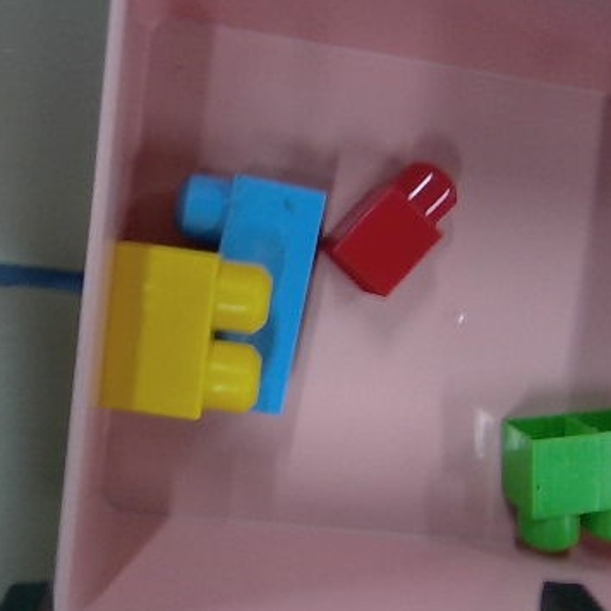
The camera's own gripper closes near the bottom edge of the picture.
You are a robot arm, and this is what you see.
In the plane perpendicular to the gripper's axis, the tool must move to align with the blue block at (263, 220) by 0.004 metres to the left and 0.074 metres up.
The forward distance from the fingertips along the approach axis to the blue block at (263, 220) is 0.178 metres.
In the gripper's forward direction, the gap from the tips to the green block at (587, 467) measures 0.196 metres.
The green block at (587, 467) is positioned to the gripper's right.
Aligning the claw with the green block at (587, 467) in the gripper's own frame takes 0.142 metres to the right and 0.036 metres down.
